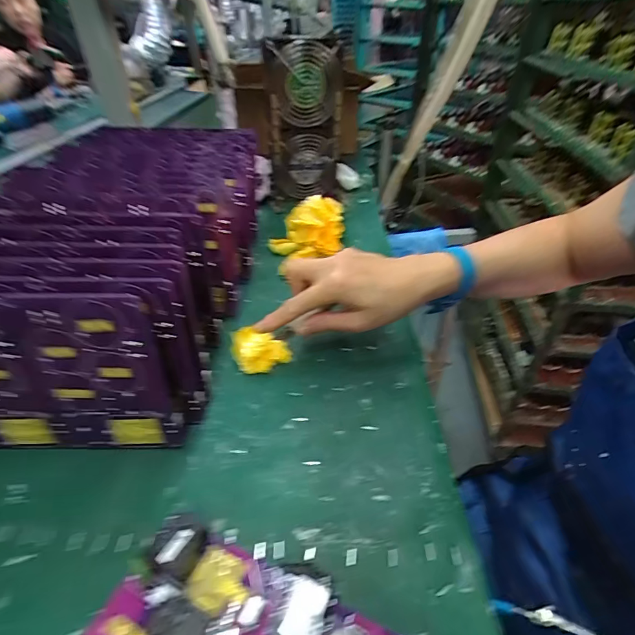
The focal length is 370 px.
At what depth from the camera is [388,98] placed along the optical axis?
6.014 ft

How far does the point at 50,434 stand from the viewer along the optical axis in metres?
0.29

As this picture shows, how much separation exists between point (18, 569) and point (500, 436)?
1019 millimetres

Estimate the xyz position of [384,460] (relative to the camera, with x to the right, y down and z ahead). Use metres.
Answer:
(0.052, 0.110, 0.289)

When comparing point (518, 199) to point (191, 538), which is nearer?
point (191, 538)

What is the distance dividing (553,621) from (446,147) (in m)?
1.65

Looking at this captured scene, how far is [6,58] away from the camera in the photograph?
4.645 ft

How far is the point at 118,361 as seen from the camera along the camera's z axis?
0.811ft

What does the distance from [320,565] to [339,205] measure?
18.44 inches

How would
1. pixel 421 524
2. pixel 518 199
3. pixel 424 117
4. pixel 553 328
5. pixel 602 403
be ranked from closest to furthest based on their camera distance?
1. pixel 602 403
2. pixel 421 524
3. pixel 424 117
4. pixel 553 328
5. pixel 518 199

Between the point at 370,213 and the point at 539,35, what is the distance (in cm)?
68.6

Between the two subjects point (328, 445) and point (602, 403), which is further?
point (328, 445)

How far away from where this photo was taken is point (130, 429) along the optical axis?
0.926 feet

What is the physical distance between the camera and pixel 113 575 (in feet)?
0.75

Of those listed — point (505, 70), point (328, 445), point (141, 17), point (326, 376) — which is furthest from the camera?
point (141, 17)

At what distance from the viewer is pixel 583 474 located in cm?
21.9

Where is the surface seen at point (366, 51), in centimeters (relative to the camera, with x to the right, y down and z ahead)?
(25.3, -138.1, 193.9)

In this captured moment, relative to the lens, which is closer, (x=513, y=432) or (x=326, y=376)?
(x=326, y=376)

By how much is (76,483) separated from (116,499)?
0.124 feet

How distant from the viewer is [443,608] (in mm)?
215

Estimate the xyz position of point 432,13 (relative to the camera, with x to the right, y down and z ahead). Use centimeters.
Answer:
(43.0, -113.8, 140.0)

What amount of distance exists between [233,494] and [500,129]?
1.51 metres

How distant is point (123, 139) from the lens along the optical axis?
0.54 metres
